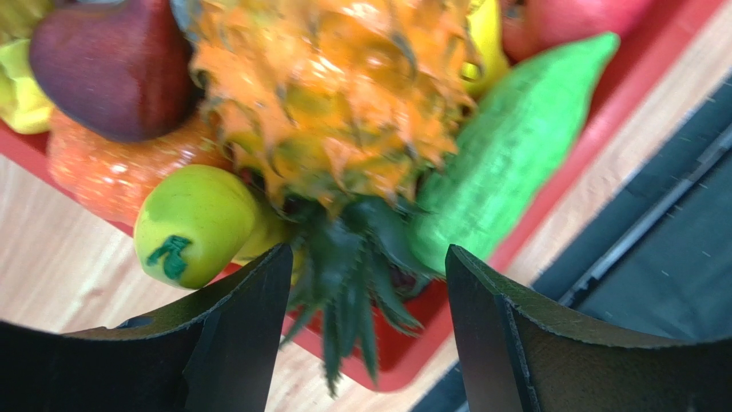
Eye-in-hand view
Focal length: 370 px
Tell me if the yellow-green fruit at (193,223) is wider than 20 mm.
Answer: yep
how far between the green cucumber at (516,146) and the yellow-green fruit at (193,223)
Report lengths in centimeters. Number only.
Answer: 12.8
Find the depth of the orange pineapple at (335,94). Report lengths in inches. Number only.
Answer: 4.0
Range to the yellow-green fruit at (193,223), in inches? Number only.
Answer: 4.0
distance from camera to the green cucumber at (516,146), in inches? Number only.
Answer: 6.2
